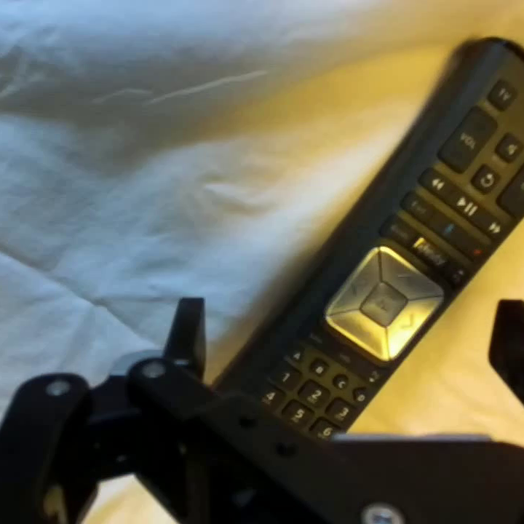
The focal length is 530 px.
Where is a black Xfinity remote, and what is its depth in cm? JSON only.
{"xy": [504, 128], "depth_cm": 18.7}
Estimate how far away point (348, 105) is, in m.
0.20
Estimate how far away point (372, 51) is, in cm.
19.3
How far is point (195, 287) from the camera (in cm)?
20.5
